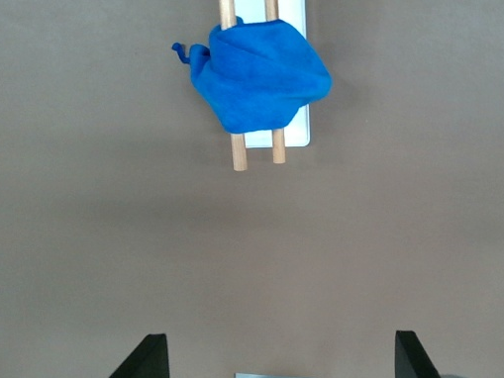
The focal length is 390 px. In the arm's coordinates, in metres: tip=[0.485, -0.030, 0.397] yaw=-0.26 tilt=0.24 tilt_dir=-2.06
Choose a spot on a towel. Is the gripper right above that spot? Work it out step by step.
Towel: at (259, 71)
Going straight down, the gripper lands at: (315, 149)
Gap right in the picture ≈ -0.049 m
Gap up in the picture ≈ 0.108 m
Picture right, in the arm's axes = (cos(yaw), sin(yaw)) = (cos(-0.26), sin(-0.26)) = (0.966, -0.257)
Picture up, in the arm's axes = (-sin(yaw), cos(yaw)) = (0.257, 0.966)
Move = gap right · picture right + gap up · picture up = -0.049 · (0.966, -0.257) + 0.108 · (0.257, 0.966) = (-0.020, 0.117) m
Goal = tip + move = (0.485, -0.030) + (-0.020, 0.117) = (0.465, 0.087) m
Length of the move = √((-0.020)² + 0.117²) = 0.119 m
Lined up (within 0.02 m)? 0.119 ≥ 0.02, so no
